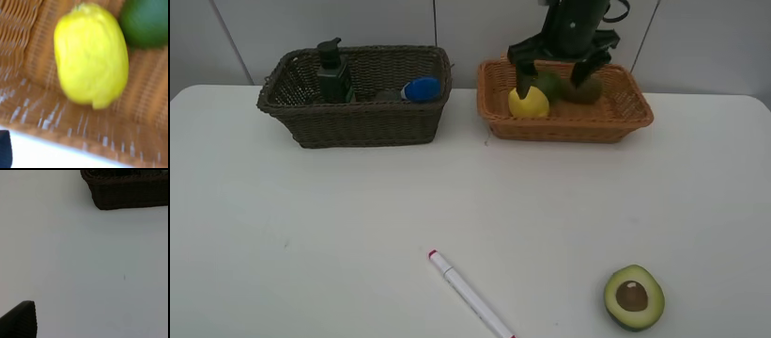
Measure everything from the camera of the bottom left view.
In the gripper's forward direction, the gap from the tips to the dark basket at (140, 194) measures 39.4 cm.
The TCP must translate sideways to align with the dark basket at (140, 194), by 9.0 cm to the right.
